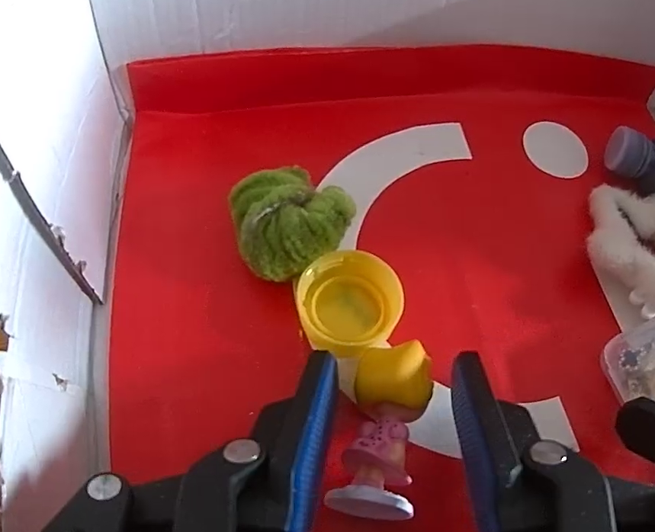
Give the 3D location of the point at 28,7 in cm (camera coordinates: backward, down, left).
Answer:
(-8.7, -6.3, 7.9)

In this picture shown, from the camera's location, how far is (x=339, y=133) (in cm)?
17.8

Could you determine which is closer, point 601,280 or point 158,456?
point 158,456

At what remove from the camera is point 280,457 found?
3.21 inches

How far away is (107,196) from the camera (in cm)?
15.3

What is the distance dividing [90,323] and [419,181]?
12.6cm

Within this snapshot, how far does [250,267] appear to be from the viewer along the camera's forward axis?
0.140 meters

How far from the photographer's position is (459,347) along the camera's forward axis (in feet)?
0.448

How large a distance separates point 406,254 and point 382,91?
0.250ft

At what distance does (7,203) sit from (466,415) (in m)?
0.116

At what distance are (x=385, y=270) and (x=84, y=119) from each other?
11.0 centimetres

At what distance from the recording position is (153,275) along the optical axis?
0.144m

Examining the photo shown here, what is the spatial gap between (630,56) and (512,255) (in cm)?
12.9

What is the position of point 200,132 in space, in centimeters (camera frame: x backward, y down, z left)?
(-17.5, -5.2, 5.1)

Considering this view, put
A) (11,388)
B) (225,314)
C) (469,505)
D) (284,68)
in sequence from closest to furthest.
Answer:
(11,388), (469,505), (225,314), (284,68)

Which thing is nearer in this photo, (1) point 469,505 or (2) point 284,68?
(1) point 469,505

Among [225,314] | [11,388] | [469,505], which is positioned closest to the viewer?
[11,388]

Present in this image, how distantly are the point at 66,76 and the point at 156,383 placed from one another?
0.095m

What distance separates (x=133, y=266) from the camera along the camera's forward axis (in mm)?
146

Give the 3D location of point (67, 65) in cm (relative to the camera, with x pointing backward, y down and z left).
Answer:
(-11.8, -5.9, 8.2)

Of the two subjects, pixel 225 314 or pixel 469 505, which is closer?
pixel 469 505

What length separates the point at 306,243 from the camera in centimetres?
12.9

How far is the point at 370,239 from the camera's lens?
15.6 centimetres
